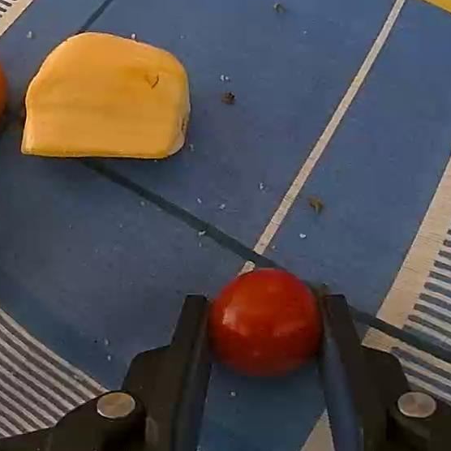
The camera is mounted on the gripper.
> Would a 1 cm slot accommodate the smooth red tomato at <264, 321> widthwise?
nope
